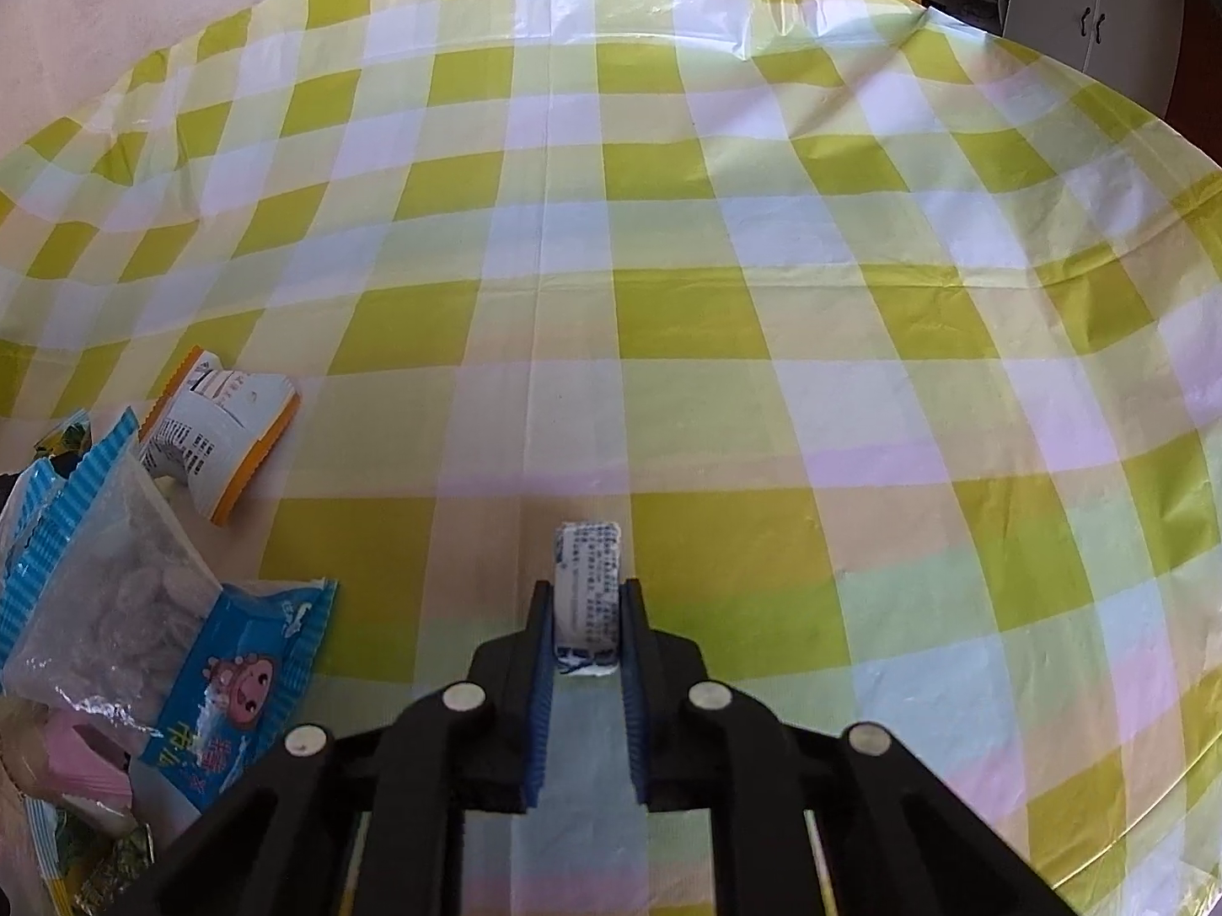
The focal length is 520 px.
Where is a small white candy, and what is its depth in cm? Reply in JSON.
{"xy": [588, 591], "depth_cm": 11.3}
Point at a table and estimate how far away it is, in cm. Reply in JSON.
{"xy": [761, 254], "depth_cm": 20.9}
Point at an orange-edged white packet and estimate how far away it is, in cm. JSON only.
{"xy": [213, 431], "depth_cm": 14.0}
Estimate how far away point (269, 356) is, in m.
0.191
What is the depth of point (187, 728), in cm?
8.0
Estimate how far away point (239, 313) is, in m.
0.212
